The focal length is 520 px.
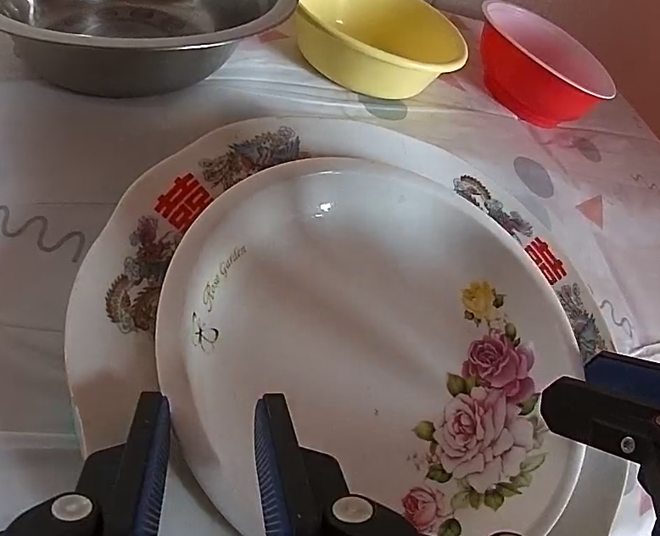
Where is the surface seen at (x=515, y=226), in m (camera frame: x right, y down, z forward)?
(0.082, -0.018, 0.218)

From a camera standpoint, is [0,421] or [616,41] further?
[616,41]

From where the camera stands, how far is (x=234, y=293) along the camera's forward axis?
0.166 metres

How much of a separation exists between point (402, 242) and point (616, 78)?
26.22 inches

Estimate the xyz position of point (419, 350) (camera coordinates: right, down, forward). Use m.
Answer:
(0.033, 0.029, 0.186)

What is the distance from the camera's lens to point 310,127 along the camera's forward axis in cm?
20.4

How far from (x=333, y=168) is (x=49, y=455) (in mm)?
139

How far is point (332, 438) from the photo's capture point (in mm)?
156

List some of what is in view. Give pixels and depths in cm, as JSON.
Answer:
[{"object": "glossy white rose plate", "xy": [351, 307], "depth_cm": 18.5}, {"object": "larger round plate", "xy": [122, 273], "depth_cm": 14.1}]

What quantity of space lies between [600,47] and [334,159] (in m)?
0.604

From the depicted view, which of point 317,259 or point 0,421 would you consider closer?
point 0,421

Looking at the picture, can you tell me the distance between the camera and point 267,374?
160 millimetres

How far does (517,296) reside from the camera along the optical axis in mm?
199

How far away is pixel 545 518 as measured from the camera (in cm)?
14.4

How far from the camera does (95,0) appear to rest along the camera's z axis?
267mm

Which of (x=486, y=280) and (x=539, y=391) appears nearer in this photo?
(x=539, y=391)

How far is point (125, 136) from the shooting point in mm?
217

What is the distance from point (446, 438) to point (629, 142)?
37.1cm
